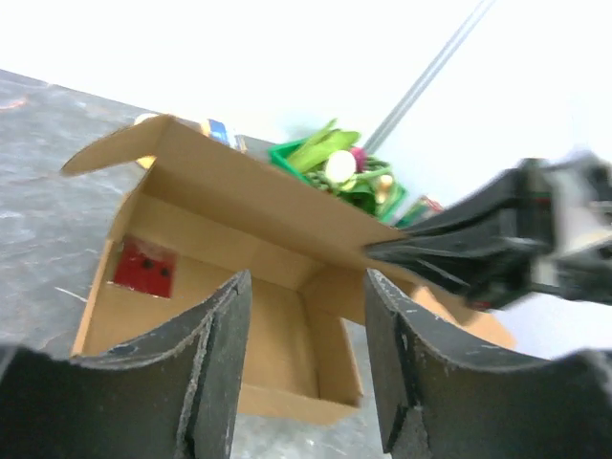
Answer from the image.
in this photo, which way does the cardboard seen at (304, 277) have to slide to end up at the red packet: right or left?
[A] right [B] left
[B]

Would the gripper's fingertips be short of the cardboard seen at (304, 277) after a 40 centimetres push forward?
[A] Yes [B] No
[B]

